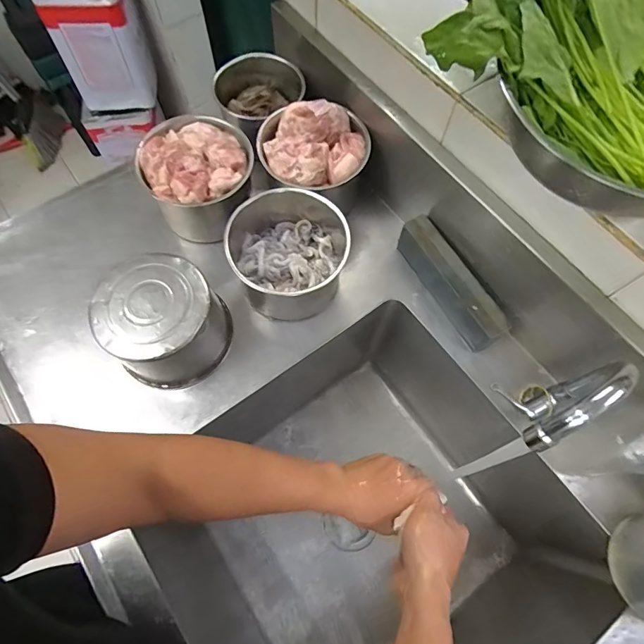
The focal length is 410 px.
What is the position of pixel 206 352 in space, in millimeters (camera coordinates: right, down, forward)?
(-172, 46, 615)

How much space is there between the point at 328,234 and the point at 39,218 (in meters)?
0.540

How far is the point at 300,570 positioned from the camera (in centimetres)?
84.0

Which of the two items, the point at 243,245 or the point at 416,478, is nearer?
the point at 416,478

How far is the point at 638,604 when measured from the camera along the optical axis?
0.514 metres

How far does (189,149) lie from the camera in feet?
2.091

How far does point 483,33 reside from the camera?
0.406 m

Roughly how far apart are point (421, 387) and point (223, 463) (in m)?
0.648

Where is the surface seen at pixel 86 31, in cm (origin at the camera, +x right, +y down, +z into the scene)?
(-78.1, -96.3, 137.1)

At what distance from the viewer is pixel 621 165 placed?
42.5 centimetres

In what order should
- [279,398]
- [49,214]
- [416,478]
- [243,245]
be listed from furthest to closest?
[279,398] → [49,214] → [243,245] → [416,478]

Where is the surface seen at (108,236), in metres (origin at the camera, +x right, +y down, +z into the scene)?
(-0.386, -0.155, 0.747)

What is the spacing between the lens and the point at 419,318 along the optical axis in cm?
68.5

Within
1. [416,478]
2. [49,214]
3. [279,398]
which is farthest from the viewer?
[279,398]

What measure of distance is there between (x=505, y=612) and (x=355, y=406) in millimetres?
505

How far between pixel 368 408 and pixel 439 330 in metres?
0.381

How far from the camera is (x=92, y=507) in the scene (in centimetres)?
33.6

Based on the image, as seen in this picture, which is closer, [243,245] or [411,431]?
[243,245]

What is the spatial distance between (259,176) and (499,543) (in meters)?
0.871

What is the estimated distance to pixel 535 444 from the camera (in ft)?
1.155

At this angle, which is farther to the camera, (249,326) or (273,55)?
(273,55)

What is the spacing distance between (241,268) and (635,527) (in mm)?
638

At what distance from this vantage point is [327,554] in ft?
2.793
